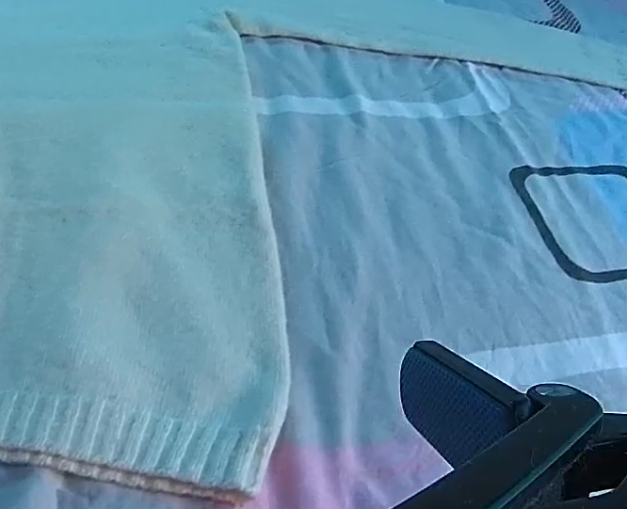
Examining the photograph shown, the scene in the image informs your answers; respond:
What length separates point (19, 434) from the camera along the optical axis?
10.20 inches

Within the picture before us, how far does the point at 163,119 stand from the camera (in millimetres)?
444

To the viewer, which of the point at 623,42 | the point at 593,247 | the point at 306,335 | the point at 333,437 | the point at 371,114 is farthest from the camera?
the point at 623,42

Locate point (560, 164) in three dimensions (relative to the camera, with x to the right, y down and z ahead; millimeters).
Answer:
(175, -59, 471)

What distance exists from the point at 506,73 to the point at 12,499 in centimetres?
48.5

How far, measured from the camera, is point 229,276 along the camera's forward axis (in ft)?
1.141

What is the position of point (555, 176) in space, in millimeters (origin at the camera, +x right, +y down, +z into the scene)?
(166, -49, 458)

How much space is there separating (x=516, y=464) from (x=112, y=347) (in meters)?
0.252

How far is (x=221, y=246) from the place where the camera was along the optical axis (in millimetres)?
364

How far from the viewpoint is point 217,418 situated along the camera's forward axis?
28.5 centimetres

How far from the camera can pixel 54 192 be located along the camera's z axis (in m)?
0.377

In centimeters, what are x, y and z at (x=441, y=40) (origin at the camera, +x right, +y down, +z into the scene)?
(11.4, -17.9, 58.0)

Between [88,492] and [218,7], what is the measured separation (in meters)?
0.452

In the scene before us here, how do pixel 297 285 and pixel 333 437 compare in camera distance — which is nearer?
pixel 333 437

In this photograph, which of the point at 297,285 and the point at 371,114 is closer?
the point at 297,285

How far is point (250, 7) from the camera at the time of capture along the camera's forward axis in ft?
1.944

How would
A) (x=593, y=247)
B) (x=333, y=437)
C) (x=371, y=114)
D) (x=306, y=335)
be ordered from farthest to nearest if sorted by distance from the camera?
(x=371, y=114) → (x=593, y=247) → (x=306, y=335) → (x=333, y=437)

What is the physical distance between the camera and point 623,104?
54.2cm

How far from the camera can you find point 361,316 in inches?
13.58

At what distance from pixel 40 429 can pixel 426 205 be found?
25.6 cm

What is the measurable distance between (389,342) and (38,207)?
0.659 ft

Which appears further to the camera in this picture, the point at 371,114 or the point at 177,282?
the point at 371,114

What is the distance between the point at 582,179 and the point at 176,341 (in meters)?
0.300
